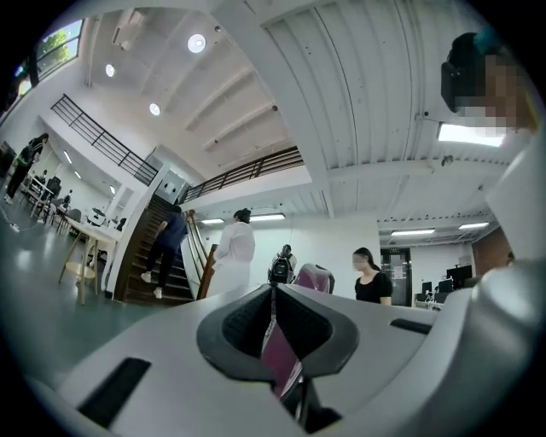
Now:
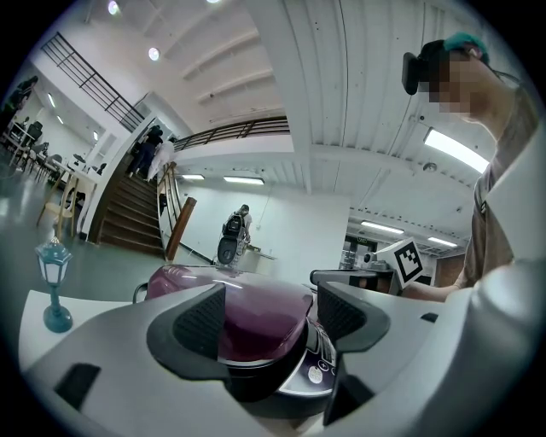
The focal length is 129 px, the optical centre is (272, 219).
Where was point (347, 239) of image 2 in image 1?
[381, 253]
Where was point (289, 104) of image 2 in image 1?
[297, 134]
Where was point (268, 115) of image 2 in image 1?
[272, 150]
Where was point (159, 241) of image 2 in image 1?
[189, 292]
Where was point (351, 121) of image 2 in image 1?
[361, 138]
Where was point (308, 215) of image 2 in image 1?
[337, 240]
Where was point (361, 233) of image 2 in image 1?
[392, 243]
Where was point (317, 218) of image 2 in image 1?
[347, 241]
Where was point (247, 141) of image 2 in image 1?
[261, 179]
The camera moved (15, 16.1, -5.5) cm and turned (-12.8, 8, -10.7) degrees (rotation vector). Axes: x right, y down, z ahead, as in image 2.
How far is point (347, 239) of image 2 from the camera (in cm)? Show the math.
Match in image 1: (381, 253)
Lens distortion: too large to triangulate
Depth by eye ≈ 488.0 cm
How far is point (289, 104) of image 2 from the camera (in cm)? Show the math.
Match in image 1: (297, 134)
Lens distortion: too large to triangulate
Depth by eye ≈ 116.8 cm
